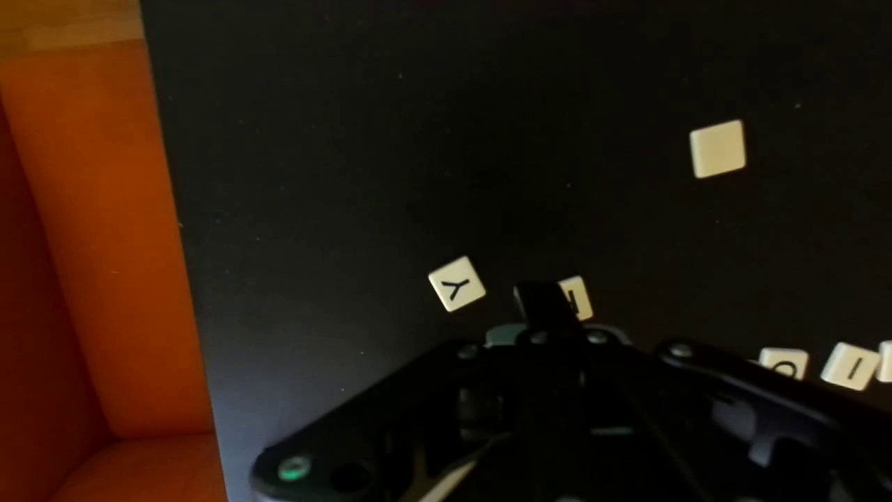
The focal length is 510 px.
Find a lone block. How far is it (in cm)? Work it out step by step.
Location: (718, 148)
Endpoints: (691, 155), (745, 143)
Apparent span = sqrt((745 - 691)^2 + (155 - 143)^2) = 55 px
Physical span: about 2.1 cm
Distance = focal length * physical span / apparent span = 510 * 2.1 / 55 = 19.5 cm
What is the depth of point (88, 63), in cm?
61.6
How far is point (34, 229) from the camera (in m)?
0.67
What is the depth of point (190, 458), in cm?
72.2
